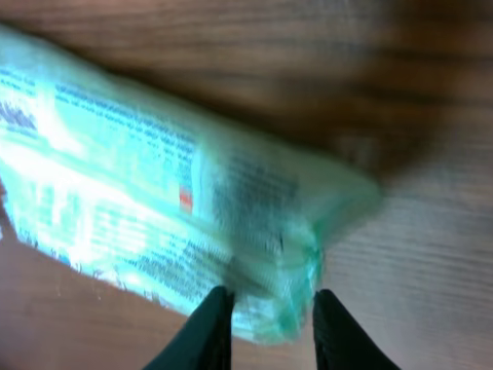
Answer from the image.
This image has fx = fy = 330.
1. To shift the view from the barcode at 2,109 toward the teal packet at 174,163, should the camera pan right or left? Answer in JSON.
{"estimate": "right"}
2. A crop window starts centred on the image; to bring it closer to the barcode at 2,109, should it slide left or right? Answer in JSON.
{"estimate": "left"}
